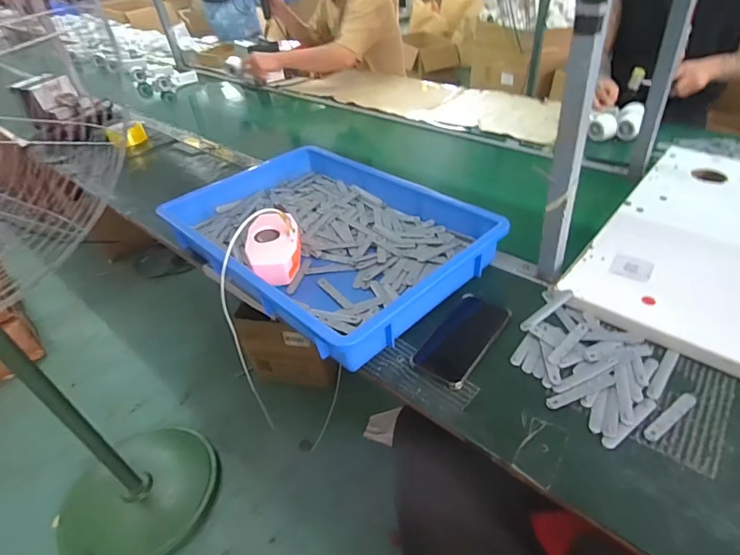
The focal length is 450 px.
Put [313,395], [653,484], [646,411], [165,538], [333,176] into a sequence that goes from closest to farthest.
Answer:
[653,484] → [646,411] → [333,176] → [165,538] → [313,395]

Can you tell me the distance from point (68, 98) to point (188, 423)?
1078 mm

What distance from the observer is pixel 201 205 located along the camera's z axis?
0.920 meters

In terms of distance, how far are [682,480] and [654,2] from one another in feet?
3.935

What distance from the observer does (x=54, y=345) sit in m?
1.797

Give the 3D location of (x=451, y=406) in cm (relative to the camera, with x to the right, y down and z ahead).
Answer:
(10.4, 16.2, 56.2)

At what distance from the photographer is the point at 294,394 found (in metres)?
1.412

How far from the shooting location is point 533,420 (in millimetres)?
536

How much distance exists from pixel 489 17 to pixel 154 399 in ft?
8.068

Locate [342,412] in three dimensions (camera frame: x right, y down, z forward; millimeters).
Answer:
(-79, 406, 1368)

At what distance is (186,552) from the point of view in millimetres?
1162

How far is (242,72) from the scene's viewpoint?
156.0 centimetres

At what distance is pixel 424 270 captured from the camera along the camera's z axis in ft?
2.420

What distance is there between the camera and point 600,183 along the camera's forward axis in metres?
0.988

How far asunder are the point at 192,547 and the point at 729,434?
120.5 cm

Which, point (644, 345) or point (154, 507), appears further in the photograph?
point (154, 507)

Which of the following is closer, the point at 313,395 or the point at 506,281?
the point at 506,281

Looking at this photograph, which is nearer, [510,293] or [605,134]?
[510,293]

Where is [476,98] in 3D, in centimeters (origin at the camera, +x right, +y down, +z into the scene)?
(32.6, -54.5, 135.1)

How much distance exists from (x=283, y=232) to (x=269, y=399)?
2.565ft

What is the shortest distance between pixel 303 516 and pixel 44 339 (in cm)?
130.1

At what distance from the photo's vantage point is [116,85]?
216.5 cm

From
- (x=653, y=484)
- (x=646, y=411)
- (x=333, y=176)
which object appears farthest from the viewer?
(x=333, y=176)
